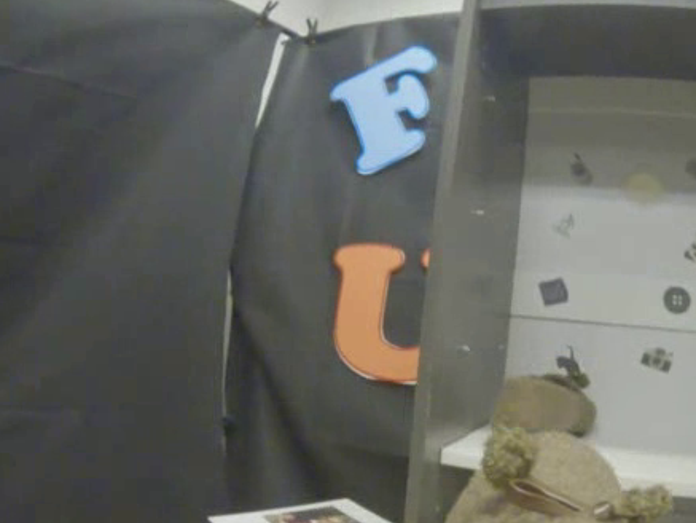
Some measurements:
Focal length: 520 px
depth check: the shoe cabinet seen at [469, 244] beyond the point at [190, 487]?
No.
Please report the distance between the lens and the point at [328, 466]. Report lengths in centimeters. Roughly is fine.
96
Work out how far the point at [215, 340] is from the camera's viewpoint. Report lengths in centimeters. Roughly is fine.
113
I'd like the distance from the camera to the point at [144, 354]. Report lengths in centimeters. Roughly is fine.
102
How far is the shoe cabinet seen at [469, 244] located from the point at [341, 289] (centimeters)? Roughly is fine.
54
